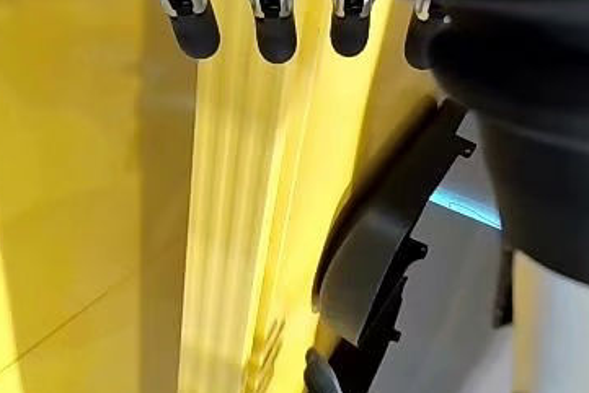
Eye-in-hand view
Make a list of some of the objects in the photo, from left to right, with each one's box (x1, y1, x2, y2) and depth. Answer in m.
- black plastic part: [170, 3, 220, 60], 0.151 m
- black plastic part: [255, 15, 297, 64], 0.156 m
- black plastic part: [330, 15, 370, 57], 0.161 m

